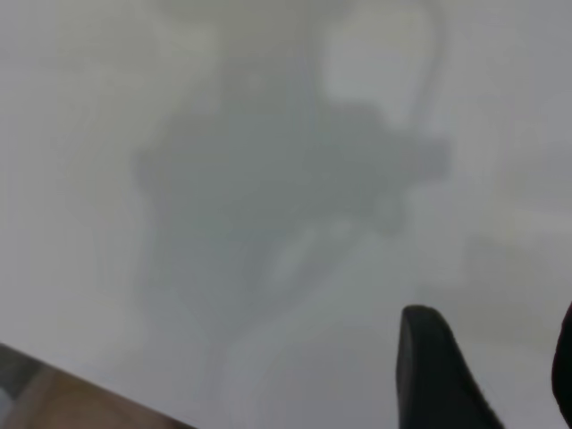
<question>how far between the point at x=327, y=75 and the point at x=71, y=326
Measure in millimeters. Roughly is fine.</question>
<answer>Around 191 millimetres.</answer>
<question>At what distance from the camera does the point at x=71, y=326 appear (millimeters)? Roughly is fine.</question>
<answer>Around 300 millimetres.</answer>
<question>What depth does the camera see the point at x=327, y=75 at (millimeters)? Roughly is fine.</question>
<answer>Around 270 millimetres.</answer>
